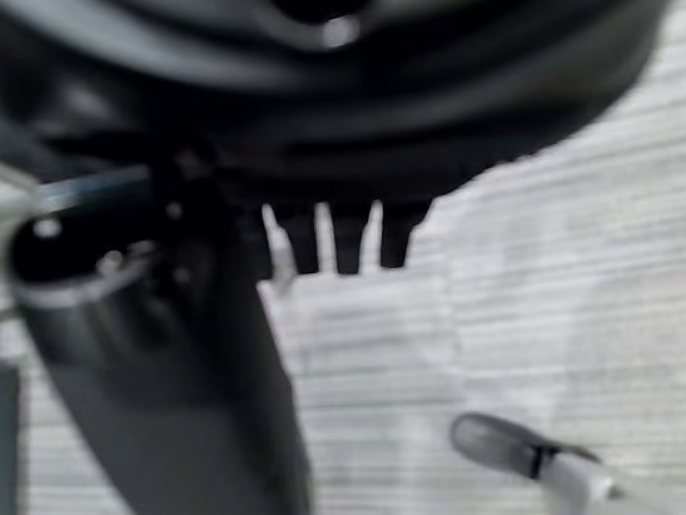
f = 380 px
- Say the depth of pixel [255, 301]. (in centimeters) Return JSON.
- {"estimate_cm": 8}
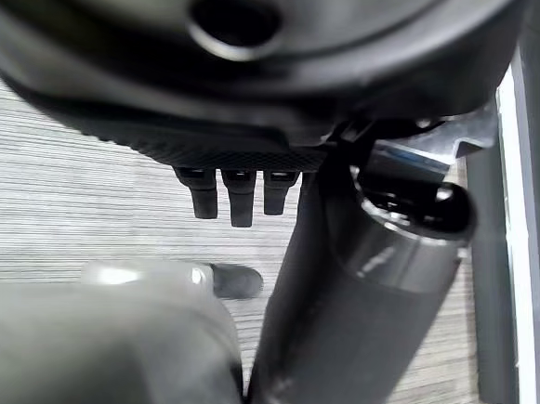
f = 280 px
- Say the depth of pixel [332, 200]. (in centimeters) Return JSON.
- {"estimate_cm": 6}
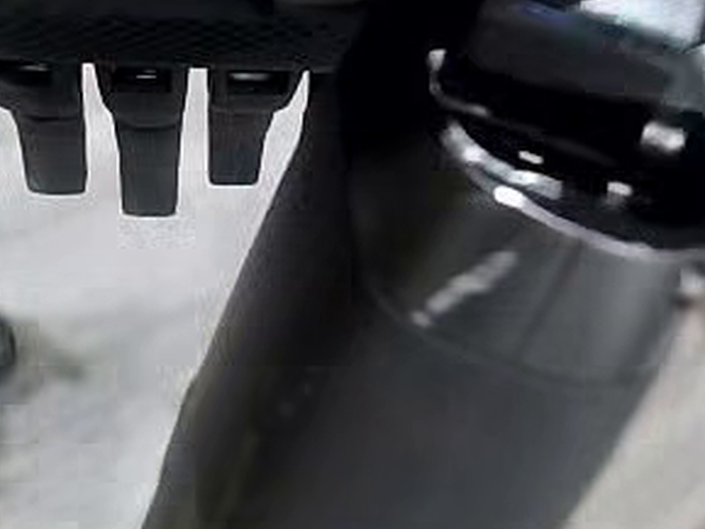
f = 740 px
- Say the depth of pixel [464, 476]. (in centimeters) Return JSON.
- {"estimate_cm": 7}
